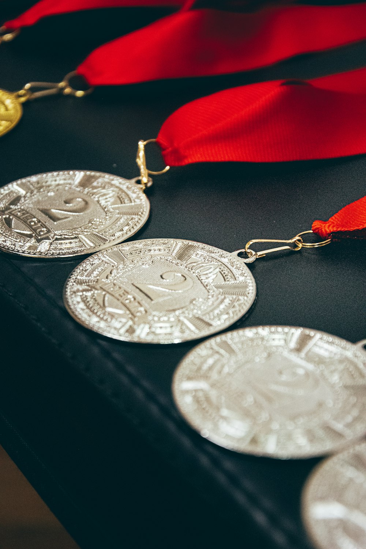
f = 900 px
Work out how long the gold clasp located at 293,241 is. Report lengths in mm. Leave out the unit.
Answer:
25
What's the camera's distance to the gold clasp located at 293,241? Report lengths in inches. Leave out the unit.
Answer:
9.1
